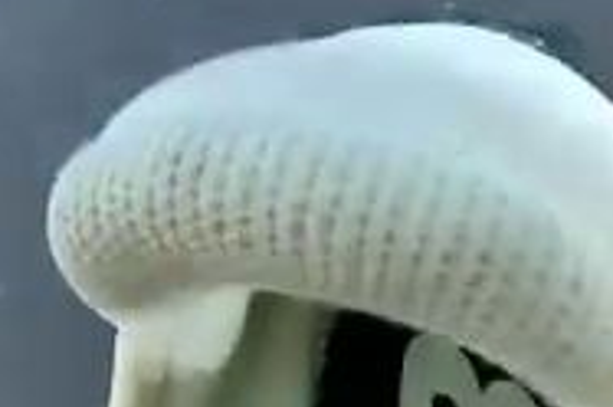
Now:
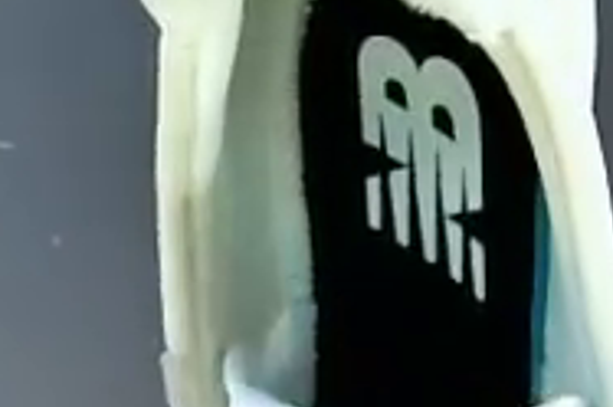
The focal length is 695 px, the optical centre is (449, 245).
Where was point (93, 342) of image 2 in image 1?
out of view
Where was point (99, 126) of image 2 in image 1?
[70, 327]
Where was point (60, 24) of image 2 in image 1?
[47, 190]
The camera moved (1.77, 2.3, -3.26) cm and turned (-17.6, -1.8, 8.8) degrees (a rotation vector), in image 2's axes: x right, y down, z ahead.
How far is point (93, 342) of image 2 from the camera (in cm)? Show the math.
In image 1: out of view, so can't triangulate
Estimated depth ≈ 21.5 cm
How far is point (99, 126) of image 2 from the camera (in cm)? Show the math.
In image 1: (70, 327)
Lens distortion: too large to triangulate
Estimated depth ≈ 19.5 cm
